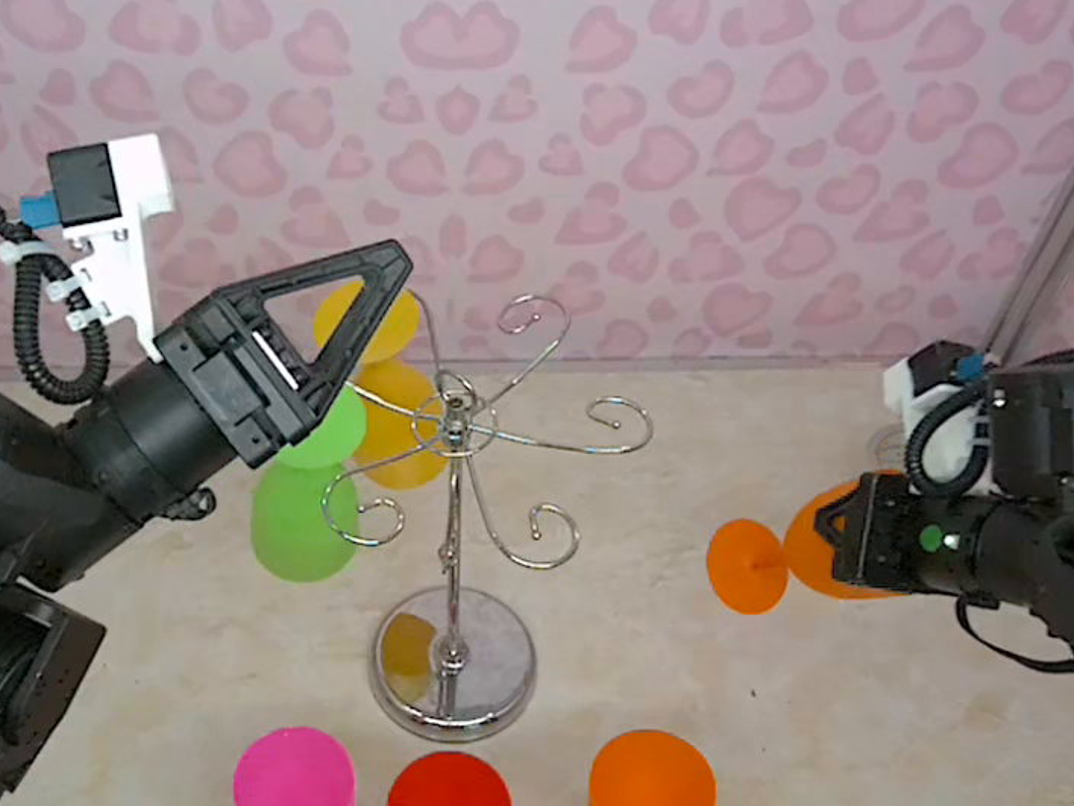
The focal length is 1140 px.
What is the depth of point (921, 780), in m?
0.941
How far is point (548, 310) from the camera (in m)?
1.203
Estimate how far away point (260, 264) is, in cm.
116.3
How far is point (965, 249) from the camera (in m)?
1.158
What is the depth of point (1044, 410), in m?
0.556
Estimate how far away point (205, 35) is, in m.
0.981
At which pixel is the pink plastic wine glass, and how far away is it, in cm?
(296, 793), 79.3 cm
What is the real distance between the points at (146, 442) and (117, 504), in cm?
3.1
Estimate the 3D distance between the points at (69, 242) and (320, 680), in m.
0.610
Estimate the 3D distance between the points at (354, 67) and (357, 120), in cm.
5.2
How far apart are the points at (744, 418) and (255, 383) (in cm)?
86.1
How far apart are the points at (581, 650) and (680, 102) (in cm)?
50.4
